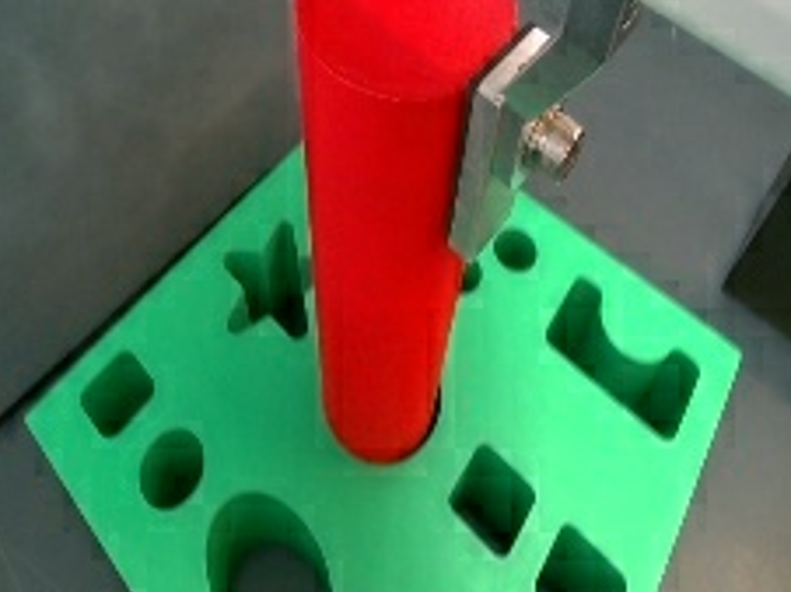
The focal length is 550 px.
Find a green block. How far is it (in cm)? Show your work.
Position in the image: (526, 548)
Edge pixels: (92, 348), (668, 557)
Apparent span = √((668 − 92)² + (557 − 348)²) = 613 px
Physical span ≈ 25.1 cm
Depth = focal length × physical span / apparent span = 550 × 25.1 / 613 = 22.5 cm
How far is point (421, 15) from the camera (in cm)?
12.2
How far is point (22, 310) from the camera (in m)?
0.282
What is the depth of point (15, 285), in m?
0.279
